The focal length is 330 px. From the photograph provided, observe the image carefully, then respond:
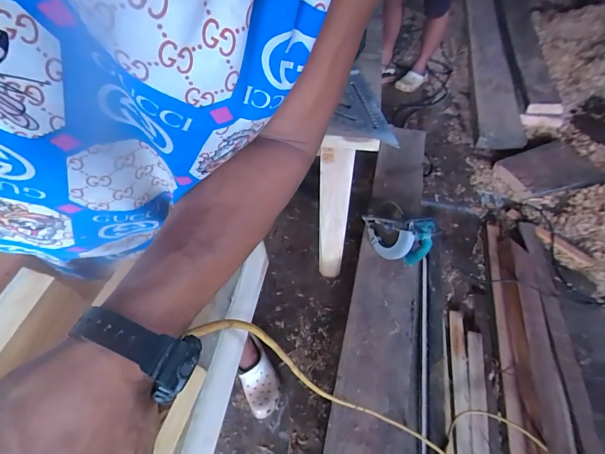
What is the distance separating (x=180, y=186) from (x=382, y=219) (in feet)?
3.22

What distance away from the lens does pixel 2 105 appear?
18.2 centimetres

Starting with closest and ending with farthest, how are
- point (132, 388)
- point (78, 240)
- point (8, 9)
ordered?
1. point (8, 9)
2. point (132, 388)
3. point (78, 240)

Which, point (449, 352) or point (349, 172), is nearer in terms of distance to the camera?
point (349, 172)

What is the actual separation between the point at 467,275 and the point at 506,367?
370 mm

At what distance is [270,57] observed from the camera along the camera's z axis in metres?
0.20

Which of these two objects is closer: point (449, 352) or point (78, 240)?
point (78, 240)

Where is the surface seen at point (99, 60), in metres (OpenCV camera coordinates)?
(-0.110, -0.091, 0.182)

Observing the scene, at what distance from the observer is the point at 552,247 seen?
154.3cm

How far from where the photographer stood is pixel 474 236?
1.54 metres

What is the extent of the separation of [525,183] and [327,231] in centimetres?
116.3

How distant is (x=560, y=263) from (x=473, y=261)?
1.763ft

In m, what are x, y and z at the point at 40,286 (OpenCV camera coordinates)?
(-0.278, 0.063, 0.356)

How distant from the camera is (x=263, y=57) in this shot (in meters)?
0.20

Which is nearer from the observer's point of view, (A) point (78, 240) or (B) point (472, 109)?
(A) point (78, 240)

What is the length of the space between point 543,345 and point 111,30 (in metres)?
1.48

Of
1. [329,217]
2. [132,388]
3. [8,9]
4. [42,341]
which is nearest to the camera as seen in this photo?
[8,9]

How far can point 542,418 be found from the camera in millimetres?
983

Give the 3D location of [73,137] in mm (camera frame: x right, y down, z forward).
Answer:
(-146, -57, 213)

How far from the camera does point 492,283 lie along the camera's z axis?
1317 millimetres

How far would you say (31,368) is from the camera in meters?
0.18

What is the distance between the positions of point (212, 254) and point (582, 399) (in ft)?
4.51

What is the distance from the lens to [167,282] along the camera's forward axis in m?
0.22
